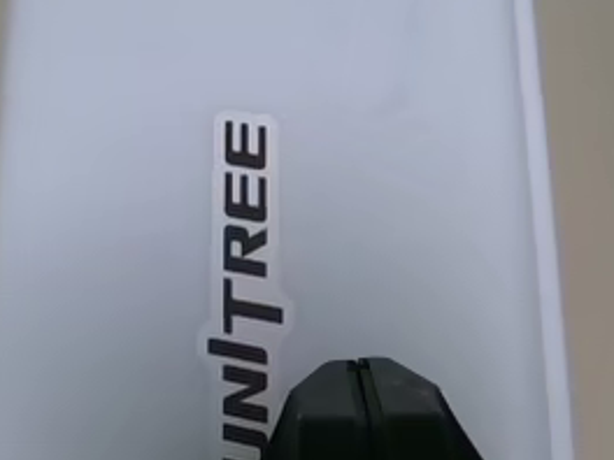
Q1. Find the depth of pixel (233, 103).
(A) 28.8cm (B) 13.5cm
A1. B

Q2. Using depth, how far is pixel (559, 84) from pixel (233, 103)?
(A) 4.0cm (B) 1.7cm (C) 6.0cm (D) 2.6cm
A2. C

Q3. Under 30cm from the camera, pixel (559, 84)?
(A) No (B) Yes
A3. B

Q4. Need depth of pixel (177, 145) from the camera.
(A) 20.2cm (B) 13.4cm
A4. B

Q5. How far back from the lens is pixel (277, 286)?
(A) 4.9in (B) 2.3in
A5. A

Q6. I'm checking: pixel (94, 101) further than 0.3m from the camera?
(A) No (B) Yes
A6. A

